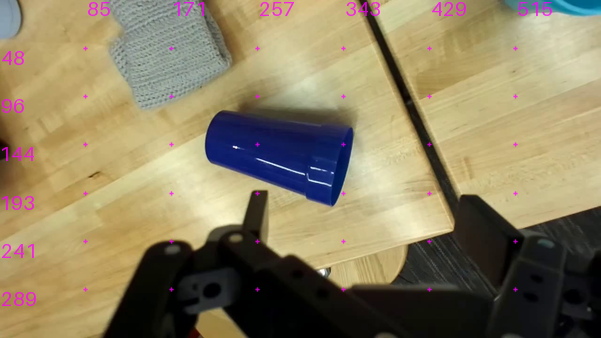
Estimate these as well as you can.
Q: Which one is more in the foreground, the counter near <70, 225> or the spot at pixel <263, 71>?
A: The spot at pixel <263, 71>
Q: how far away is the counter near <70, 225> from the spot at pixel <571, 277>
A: 66.1 cm
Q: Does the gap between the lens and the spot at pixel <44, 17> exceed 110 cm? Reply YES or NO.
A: NO
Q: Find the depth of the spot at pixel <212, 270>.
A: 10.8 cm
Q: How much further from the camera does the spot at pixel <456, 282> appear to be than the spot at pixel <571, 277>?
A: 133.2 cm
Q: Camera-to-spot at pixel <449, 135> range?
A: 37.4 cm
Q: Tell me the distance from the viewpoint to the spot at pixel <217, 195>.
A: 47.5 cm
